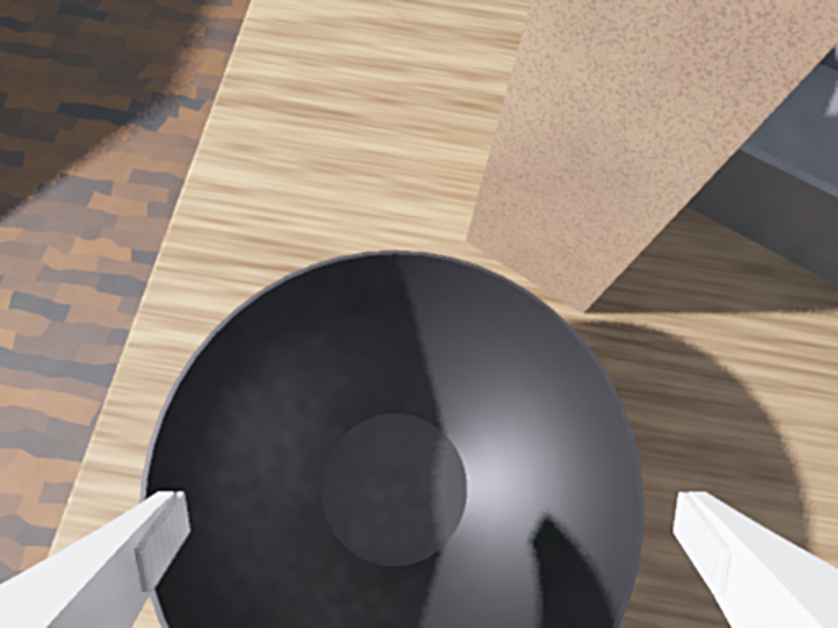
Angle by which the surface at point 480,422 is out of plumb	46°
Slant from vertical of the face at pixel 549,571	32°
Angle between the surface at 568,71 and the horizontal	90°
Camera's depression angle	69°
